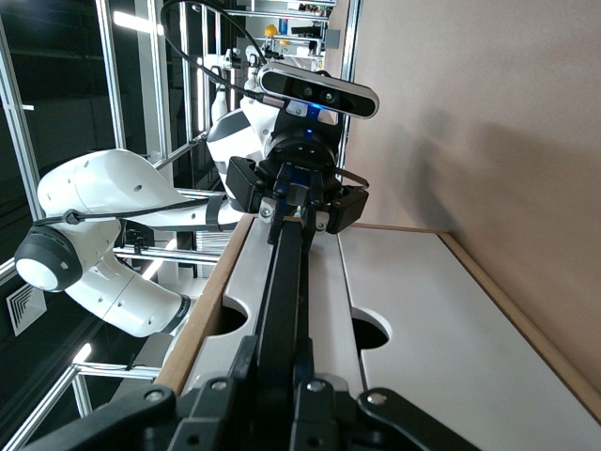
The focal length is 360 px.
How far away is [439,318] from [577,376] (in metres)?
0.069

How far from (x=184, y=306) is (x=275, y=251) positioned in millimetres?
567

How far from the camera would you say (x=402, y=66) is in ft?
1.965

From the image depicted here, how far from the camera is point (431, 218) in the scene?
1.360 feet

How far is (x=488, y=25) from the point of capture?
313 millimetres

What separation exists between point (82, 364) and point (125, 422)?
2.026 meters

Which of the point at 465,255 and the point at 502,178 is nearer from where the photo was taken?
the point at 502,178

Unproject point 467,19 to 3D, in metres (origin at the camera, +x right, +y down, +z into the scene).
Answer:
(0.163, -0.207, 0.358)

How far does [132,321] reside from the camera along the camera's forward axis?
0.655m

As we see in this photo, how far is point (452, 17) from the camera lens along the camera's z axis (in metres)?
0.397

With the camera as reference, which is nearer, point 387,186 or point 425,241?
point 425,241

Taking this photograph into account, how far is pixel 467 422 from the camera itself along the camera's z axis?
14.6 cm

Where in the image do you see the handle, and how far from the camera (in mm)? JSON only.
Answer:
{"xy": [284, 283], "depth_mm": 182}

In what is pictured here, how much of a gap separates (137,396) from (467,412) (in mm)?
128

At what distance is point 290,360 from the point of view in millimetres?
138

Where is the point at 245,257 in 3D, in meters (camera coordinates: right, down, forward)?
(-0.041, 0.022, 0.263)

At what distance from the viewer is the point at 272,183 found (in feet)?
0.963

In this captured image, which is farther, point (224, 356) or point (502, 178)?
point (502, 178)
